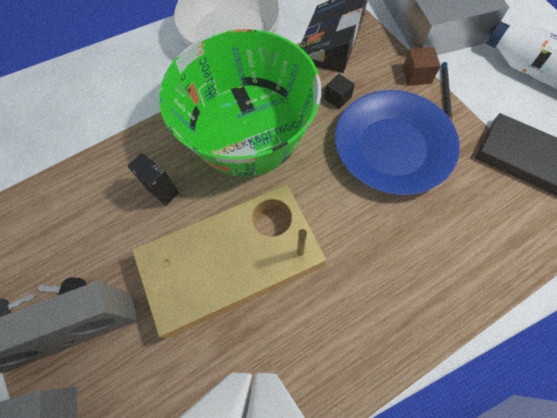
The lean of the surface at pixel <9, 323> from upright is 90°.
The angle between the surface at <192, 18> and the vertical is 41°.
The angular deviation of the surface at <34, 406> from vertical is 90°.
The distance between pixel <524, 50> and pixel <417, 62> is 13.3 centimetres.
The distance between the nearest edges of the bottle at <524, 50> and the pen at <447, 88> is 5.6 centimetres.
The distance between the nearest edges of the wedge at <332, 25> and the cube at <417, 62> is 7.3 centimetres.
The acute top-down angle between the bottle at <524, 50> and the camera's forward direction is 49°.
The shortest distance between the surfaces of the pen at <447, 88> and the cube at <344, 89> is 11.9 centimetres.
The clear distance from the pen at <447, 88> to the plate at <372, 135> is 1.5 centimetres.
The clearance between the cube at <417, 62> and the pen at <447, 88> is 1.3 centimetres.
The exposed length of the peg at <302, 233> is 6.1 centimetres.
